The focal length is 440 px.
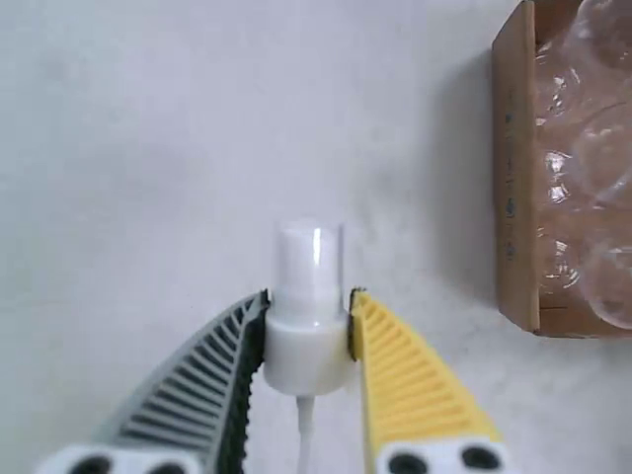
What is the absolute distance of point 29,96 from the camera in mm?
291

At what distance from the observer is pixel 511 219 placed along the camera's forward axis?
23.0 centimetres

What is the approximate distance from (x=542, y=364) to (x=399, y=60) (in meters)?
0.194

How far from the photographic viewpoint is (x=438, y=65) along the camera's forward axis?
0.854ft

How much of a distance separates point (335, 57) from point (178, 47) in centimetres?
9.8

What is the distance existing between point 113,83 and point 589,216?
0.965ft

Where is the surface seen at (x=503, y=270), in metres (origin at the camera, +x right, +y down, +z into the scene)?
(0.102, 0.017, 0.247)

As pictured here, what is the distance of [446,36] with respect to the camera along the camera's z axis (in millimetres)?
259

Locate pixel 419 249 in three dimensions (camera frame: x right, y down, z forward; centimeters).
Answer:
(6.0, 0.6, 26.4)

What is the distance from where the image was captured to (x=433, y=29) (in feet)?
0.855

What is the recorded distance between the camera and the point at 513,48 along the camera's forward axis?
217 mm

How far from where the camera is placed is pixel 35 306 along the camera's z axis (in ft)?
0.962

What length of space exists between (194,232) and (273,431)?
0.132 metres

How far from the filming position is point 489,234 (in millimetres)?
259

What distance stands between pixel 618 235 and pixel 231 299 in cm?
22.5

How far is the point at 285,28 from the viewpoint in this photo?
27.0 centimetres

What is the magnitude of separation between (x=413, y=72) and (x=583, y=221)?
0.127 metres

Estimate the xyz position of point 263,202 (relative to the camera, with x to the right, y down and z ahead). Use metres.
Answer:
(-0.034, -0.022, 0.274)
